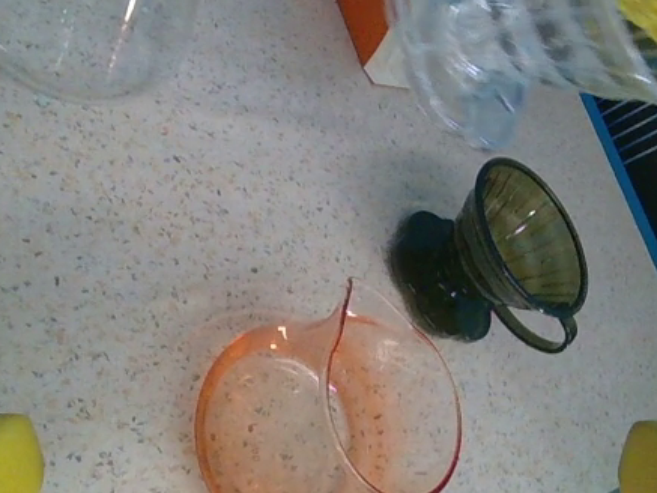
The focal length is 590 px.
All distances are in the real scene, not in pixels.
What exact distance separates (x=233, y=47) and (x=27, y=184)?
175 millimetres

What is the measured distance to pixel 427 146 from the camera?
1.566 feet

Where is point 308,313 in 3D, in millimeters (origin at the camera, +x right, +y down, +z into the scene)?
(-11, 38, 336)

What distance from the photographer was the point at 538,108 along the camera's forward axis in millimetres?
645

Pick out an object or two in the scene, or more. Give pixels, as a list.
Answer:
- orange cup (320, 433)

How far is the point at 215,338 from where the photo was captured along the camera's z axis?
293mm

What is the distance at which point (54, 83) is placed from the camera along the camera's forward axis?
291 millimetres

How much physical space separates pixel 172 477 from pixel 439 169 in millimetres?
317

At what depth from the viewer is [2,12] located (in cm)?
28.8

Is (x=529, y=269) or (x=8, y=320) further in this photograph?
(x=529, y=269)

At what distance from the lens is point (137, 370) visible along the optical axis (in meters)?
0.262

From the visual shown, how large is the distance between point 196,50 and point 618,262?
0.485 meters

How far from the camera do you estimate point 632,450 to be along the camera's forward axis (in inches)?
3.60

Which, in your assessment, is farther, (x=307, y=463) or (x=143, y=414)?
(x=307, y=463)

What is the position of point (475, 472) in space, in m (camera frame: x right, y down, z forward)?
(0.092, 0.142, 0.369)

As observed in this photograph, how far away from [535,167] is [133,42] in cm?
40.8

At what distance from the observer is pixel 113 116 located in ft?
1.002

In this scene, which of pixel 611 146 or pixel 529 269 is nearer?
pixel 529 269
